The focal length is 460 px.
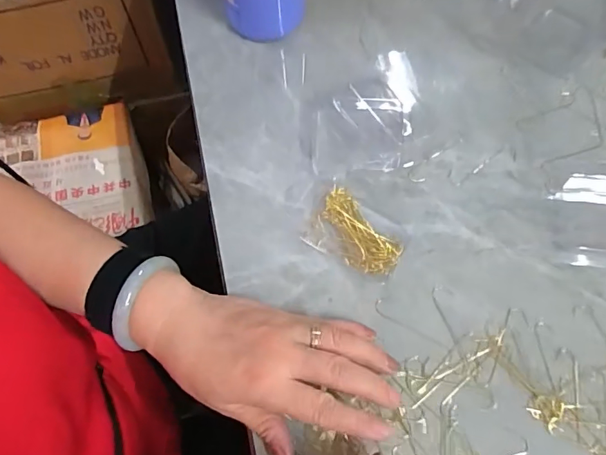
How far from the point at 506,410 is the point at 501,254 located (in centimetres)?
11.1

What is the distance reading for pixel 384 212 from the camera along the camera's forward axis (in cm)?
36.6

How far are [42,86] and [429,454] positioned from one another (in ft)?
2.462

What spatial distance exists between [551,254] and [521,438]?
136 mm

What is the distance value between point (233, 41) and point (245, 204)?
173mm

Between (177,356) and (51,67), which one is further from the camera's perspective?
(51,67)

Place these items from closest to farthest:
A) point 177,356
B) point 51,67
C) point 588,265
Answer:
1. point 177,356
2. point 588,265
3. point 51,67

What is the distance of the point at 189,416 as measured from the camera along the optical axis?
17.62 inches

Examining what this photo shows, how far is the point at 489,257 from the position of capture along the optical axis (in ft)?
1.168

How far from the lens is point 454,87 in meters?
0.410

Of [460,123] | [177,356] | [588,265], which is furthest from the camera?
[460,123]

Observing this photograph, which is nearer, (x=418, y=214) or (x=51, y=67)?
(x=418, y=214)

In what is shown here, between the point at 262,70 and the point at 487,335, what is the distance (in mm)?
289

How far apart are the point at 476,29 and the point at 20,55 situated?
618mm

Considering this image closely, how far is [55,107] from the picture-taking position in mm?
759

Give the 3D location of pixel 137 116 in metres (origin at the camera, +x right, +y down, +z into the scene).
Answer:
(-0.303, -0.202, 0.819)

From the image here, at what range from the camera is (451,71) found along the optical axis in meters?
0.417

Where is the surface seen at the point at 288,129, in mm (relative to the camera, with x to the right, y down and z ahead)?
(-13, -84, 392)

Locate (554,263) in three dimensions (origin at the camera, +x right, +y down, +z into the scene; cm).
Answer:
(18.8, 2.7, 35.5)

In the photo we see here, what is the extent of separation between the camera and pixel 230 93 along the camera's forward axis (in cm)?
40.6

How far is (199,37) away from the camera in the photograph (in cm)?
43.5

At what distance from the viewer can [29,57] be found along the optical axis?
65.6cm
